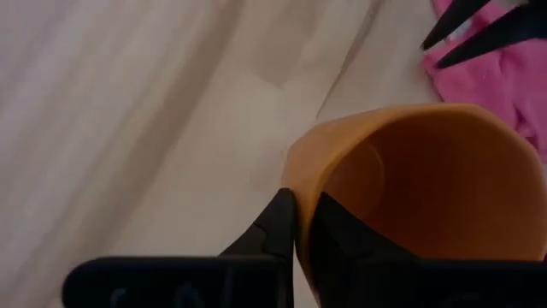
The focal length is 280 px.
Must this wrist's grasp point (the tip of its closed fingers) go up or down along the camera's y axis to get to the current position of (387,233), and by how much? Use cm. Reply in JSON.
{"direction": "down", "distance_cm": 2.3}

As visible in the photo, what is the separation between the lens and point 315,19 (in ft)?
0.975

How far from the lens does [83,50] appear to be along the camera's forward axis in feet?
0.818

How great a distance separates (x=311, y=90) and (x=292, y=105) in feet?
0.089

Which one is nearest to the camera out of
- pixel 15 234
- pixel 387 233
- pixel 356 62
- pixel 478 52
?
pixel 387 233

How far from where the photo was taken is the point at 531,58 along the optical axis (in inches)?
12.63

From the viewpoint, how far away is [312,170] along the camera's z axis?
3.70 inches

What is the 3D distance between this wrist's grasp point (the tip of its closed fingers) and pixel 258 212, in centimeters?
17.7

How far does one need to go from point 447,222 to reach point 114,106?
27.3cm

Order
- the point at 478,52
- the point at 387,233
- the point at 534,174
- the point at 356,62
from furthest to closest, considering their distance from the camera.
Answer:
the point at 356,62 → the point at 478,52 → the point at 387,233 → the point at 534,174

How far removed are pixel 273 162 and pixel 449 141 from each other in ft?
0.598

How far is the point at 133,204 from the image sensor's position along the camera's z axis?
25.6cm

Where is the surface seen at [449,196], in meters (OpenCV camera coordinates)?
(0.084, 0.019, 0.132)

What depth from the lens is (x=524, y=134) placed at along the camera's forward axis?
0.302 m

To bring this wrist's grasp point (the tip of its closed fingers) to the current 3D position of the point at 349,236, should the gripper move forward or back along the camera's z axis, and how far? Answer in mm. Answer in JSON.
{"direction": "back", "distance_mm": 42}

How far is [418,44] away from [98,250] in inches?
15.80

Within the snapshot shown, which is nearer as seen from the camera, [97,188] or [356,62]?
[97,188]

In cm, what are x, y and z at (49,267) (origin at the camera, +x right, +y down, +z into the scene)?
(-19.8, 9.7, 24.0)

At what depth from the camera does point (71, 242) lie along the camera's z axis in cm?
24.4

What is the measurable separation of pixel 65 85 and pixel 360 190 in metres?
0.266

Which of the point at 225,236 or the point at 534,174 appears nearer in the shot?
the point at 534,174

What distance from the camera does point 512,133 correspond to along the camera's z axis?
9.7 cm

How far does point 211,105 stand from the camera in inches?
10.73

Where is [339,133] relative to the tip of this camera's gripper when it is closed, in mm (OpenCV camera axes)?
(13, -28, -10)

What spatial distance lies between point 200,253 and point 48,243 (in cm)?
13.1

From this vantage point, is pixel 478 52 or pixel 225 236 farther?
pixel 225 236

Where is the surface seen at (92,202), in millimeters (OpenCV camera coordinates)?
(-166, 41, 249)
